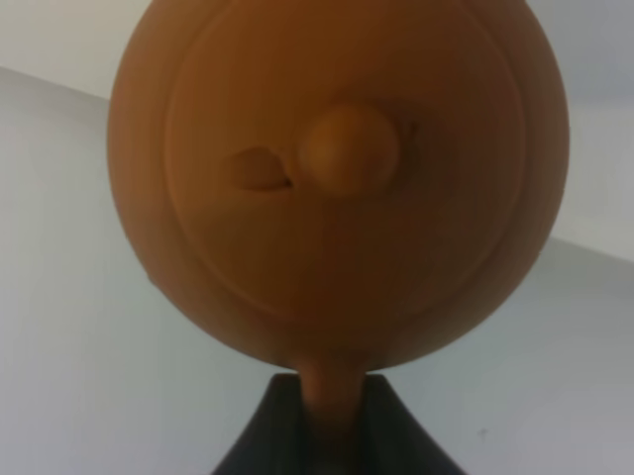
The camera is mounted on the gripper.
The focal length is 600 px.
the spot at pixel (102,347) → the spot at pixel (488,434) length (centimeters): 21.2
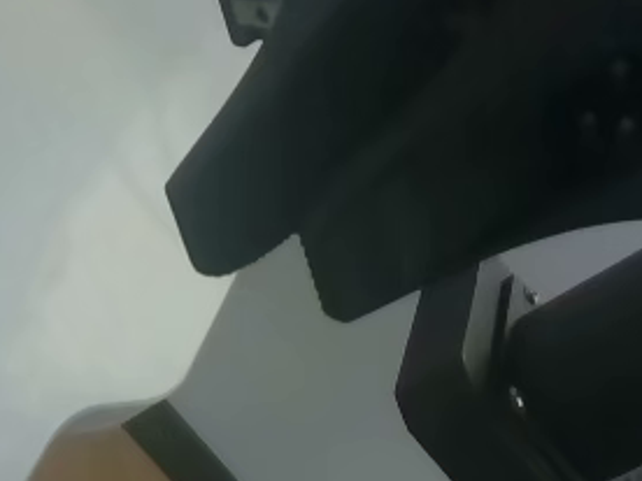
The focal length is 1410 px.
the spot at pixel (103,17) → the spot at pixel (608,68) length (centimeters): 26.7
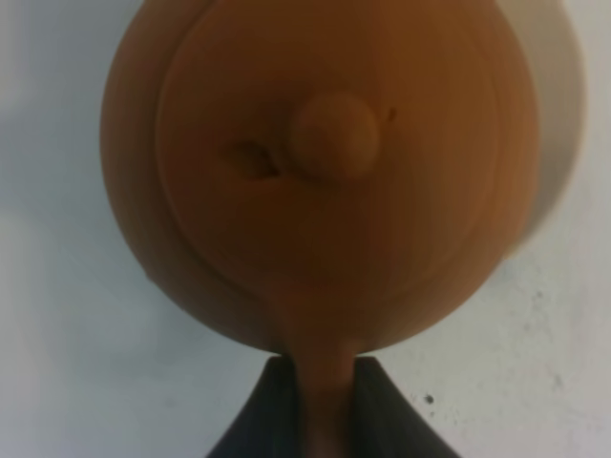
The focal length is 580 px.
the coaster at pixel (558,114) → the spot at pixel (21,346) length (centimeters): 17.8
